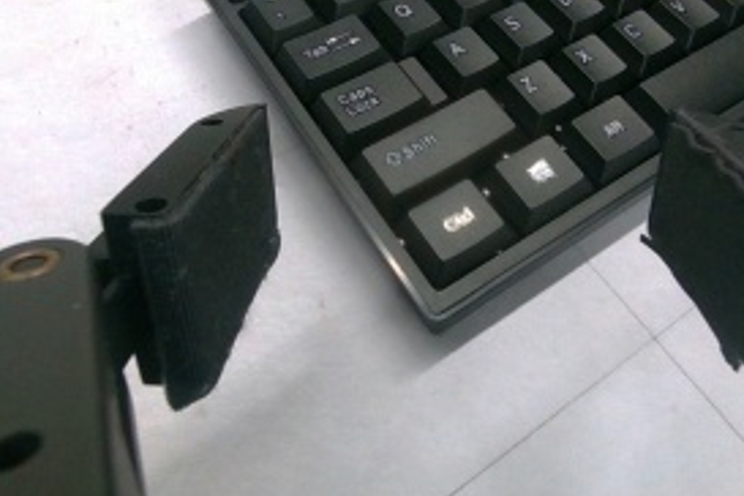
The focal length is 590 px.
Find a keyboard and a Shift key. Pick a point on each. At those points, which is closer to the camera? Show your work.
Keyboard: at (483, 20), depth ≈ 16.5 cm
Shift key: at (431, 153), depth ≈ 13.6 cm
Compare the depths: 13.6 < 16.5
Closer to the camera: Shift key
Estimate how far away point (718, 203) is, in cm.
8.9
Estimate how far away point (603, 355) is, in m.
0.134
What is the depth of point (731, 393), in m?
0.131
